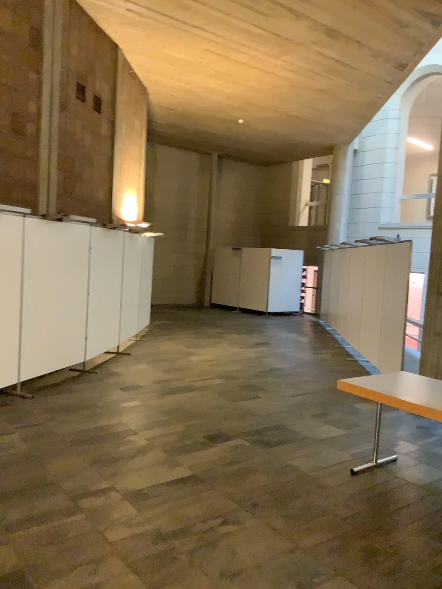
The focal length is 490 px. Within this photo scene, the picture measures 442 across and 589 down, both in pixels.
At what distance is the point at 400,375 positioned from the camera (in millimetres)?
4121

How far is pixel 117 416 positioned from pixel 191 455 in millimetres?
1101

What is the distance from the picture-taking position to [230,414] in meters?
4.95

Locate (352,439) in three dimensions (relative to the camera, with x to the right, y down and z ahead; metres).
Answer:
(1.20, 1.38, 4.43)

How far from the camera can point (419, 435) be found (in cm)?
464

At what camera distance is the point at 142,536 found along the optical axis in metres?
2.80

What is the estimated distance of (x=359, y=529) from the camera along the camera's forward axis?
118 inches

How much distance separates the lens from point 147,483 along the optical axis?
3436 millimetres

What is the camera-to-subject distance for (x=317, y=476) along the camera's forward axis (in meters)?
3.69

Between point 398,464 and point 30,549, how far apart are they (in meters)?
2.84

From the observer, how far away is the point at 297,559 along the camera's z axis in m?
2.68

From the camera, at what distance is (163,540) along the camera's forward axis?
9.08 feet

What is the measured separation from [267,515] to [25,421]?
8.12ft

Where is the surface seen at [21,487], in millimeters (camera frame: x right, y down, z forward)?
(-1335, 1338, 3270)

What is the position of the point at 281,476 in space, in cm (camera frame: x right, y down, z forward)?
(45, 141, 365)
